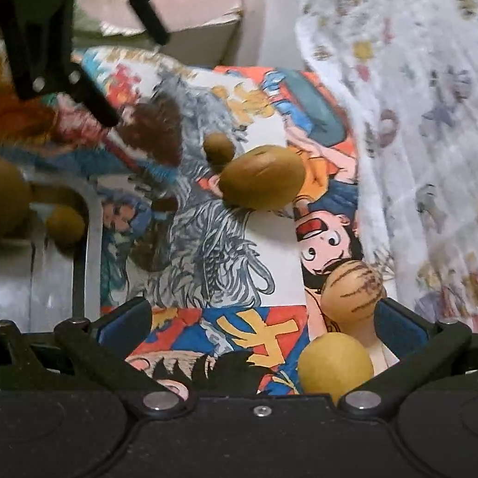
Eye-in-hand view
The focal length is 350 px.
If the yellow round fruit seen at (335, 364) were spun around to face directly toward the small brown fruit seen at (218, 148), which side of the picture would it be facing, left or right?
Left.
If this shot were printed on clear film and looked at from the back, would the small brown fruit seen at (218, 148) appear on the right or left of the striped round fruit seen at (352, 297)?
Right.
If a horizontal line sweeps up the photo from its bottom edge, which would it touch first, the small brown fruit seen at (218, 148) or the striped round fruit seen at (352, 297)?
The striped round fruit.
